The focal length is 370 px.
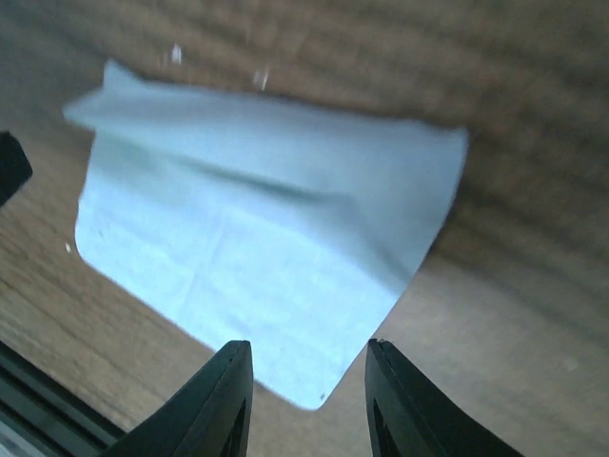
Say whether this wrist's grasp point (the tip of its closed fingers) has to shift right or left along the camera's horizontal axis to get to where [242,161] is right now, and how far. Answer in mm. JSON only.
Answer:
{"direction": "left", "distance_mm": 23}

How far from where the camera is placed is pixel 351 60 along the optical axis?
111 millimetres

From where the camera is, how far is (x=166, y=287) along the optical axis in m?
0.162

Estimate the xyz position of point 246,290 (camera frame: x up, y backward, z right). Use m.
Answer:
(-0.025, -0.148, -0.022)

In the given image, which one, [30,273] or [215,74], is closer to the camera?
[215,74]

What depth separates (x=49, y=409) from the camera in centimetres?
22.1

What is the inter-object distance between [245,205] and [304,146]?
0.104ft

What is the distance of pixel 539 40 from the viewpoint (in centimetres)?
9.5

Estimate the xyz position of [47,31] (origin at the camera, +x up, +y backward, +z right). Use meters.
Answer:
(0.077, -0.145, -0.100)

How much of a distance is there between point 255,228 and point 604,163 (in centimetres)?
10.7

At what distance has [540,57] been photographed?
0.095m

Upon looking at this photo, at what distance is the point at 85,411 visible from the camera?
0.210m

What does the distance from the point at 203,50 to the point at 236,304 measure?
9.5cm

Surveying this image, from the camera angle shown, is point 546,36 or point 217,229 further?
point 217,229

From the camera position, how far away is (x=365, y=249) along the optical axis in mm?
126

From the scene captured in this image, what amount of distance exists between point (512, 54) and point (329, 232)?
7.3 cm

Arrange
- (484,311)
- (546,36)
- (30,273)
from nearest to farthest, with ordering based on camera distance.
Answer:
(546,36) < (484,311) < (30,273)

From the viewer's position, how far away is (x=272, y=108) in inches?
4.85

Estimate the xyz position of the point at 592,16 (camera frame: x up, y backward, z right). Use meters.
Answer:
(0.052, -0.090, 0.071)

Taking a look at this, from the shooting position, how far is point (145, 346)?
178 millimetres

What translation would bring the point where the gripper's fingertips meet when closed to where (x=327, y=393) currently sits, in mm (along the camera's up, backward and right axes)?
(-32, -54, 9)

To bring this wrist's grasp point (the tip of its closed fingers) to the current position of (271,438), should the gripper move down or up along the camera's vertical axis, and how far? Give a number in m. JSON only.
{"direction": "down", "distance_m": 0.061}

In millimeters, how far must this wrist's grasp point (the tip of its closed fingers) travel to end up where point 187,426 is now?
43

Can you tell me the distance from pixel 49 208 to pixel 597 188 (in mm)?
212

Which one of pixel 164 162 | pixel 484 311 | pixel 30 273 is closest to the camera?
pixel 484 311

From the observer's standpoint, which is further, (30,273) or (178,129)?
(30,273)

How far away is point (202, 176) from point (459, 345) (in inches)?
4.30
